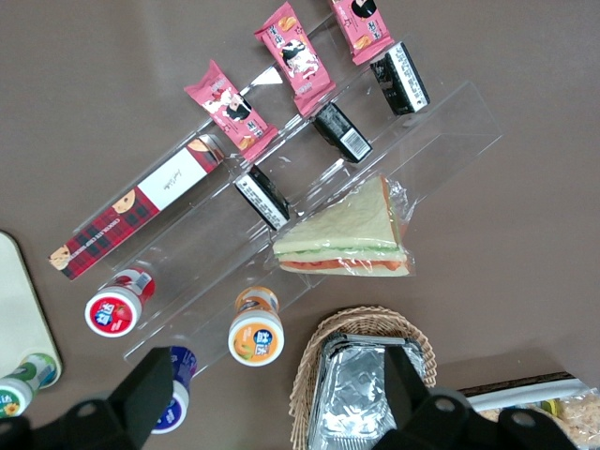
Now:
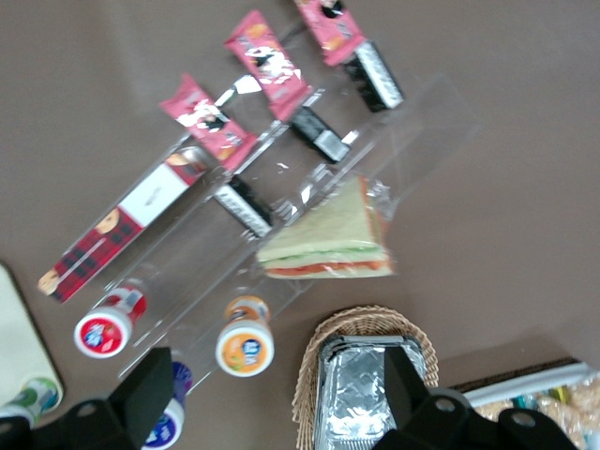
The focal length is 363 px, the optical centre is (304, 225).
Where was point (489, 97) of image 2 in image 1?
[509, 108]
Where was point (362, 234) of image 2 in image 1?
[383, 234]
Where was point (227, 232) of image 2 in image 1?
[241, 221]
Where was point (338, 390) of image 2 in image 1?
[336, 387]
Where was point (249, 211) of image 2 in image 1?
[267, 202]
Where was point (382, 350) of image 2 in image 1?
[383, 350]
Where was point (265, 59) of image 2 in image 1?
[295, 53]
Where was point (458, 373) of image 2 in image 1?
[455, 379]
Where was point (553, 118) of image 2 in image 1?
[569, 135]
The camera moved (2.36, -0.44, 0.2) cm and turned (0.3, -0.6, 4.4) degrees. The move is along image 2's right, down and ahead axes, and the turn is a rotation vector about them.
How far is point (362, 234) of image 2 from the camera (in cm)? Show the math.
In image 1: (383, 234)
Lens distortion: small
Without the rotation = (383, 234) rotated by (-0.3, 0.6, -4.4) degrees = (388, 230)
Parallax in x = 388 − 362 = 26 px
Pixels from centre = 388 − 304 = 84 px
Depth = (focal length × move right − pixels from centre × move ahead) / parallax = (363 × 2.36 − 84 × 0.2) / 26 = (856.68 − 16.8) / 26 = 839.88 / 26 = 32.3 cm
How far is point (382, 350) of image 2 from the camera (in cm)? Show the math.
In image 1: (383, 350)
Lens distortion: small
Without the rotation = (383, 350) rotated by (-0.3, 0.6, -4.4) degrees = (397, 346)
Parallax in x = 397 − 382 = 15 px
Pixels from centre = 397 − 304 = 93 px
Depth = (focal length × move right − pixels from centre × move ahead) / parallax = (363 × 2.36 − 93 × 0.2) / 15 = (856.68 − 18.6) / 15 = 838.08 / 15 = 55.9 cm
